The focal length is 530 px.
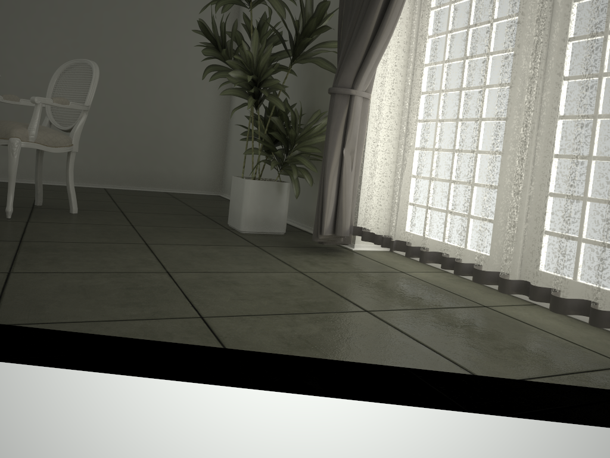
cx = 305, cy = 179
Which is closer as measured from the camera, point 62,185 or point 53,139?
point 53,139

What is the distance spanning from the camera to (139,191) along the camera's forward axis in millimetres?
5439

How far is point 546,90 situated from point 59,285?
192 centimetres

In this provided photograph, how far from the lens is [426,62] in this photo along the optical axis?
2.67m

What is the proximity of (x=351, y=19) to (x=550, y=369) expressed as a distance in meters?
1.99

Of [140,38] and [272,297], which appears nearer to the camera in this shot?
[272,297]

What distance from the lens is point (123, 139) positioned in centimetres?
548

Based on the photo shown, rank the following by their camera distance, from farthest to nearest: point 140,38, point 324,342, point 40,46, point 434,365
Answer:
point 140,38, point 40,46, point 324,342, point 434,365

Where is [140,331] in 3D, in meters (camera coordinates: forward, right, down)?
(1.50, -0.47, 0.43)

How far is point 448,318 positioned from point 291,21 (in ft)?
10.5

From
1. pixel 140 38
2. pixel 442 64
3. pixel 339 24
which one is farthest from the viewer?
pixel 140 38

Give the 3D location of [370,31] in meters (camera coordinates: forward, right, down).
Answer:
(2.76, 0.35, -0.78)

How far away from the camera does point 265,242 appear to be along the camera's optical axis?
10.5 feet

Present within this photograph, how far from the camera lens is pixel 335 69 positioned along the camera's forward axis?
3232 mm

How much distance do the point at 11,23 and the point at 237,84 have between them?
3100 millimetres

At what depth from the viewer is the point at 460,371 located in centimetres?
145

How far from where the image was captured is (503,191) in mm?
2130

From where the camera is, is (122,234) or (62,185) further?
(62,185)

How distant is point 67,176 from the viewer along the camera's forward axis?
351 centimetres

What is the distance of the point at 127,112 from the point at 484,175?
4200 mm

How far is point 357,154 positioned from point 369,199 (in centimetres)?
28

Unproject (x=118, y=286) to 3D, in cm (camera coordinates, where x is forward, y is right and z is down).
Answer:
(193, -68, 39)

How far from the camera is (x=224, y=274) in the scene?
7.50ft
